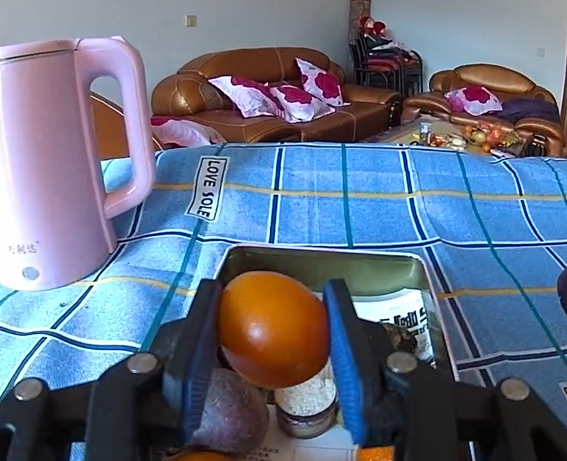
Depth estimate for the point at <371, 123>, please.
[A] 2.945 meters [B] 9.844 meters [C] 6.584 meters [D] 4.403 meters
A
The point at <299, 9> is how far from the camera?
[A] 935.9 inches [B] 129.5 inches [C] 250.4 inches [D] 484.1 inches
B
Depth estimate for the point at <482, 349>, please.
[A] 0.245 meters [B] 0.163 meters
A
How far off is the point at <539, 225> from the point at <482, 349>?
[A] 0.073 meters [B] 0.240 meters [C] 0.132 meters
B
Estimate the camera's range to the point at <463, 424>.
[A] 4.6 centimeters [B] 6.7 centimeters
B
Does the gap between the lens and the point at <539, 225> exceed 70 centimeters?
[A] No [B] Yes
A
